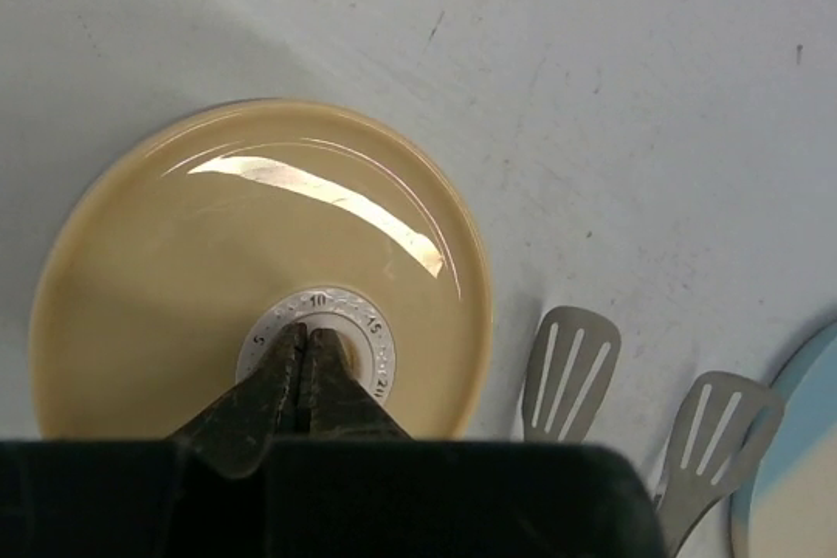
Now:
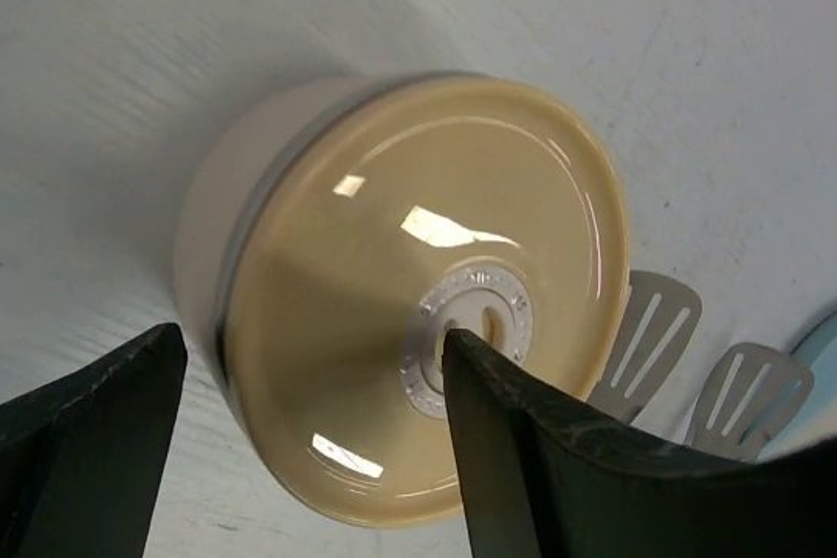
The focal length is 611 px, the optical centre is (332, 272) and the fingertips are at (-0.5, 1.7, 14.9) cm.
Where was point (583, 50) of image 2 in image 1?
[461, 90]
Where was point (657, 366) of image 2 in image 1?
[586, 405]
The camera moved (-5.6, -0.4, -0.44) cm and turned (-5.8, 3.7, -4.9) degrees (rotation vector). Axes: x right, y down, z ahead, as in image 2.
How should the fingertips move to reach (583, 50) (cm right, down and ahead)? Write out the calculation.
Match in image 1: (461, 90)
Lens distortion: small
Without the rotation = (461, 90) rotated by (5.8, -3.7, 4.9) degrees = (442, 34)
Shift in x = 442 − 583 = -141 px
Pixels from centre = 442 − 332 = 110 px
Depth = (focal length × move right − pixels from centre × move ahead) ÷ shift = (611 × (-5.6) − 110 × (-0.44)) ÷ (-141) = (-3421.6 − (-48.4)) ÷ (-141) = -3373.2 ÷ (-141) = 23.9 cm
Right of the camera = (x − centre x) × depth ÷ focal length = (583 − 332) × 23.9 ÷ 611 = 9.8 cm
Down from the camera = (y − centre y) × depth ÷ focal length = (50 − 272) × 23.9 ÷ 611 = -8.7 cm
From the fingertips = (right, down, depth) − fingertips = (9.8, -8.7, 23.9) − (-0.5, 1.7, 14.9) = (10.3, -10.4, 9.0) cm
Between the fingers? no
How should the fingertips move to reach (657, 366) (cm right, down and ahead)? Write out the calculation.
Match in image 1: (586, 405)
Lens distortion: small
Without the rotation = (586, 405) rotated by (5.8, -3.7, 4.9) degrees = (528, 358)
Shift in x = 528 − 657 = -129 px
Pixels from centre = 528 − 332 = 196 px
Depth = (focal length × move right − pixels from centre × move ahead) ÷ shift = (611 × (-5.6) − 196 × (-0.44)) ÷ (-129) = (-3421.6 − (-86.24)) ÷ (-129) = -3335.36 ÷ (-129) = 25.9 cm
Right of the camera ≈ 14.0 cm
Down from the camera ≈ 4.0 cm
From the fingertips = (right, down, depth) − fingertips = (14.0, 4.0, 25.9) − (-0.5, 1.7, 14.9) = (14.5, 2.3, 11.0) cm
Between the fingers? no
